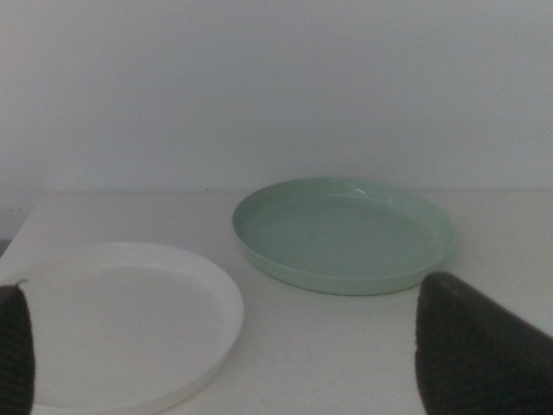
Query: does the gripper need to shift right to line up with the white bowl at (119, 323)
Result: Nope.
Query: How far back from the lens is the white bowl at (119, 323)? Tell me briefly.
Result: Close to 18 inches.
